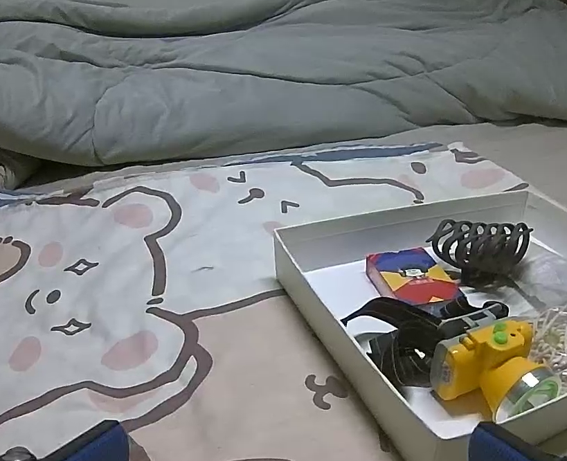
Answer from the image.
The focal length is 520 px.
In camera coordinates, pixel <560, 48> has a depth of 1.088 m.
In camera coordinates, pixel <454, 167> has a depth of 0.716 m.
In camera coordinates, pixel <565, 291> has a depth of 0.411 m.
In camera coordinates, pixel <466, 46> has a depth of 1.017 m.
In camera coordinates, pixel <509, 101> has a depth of 0.995 m.
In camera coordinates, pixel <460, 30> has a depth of 1.122 m.
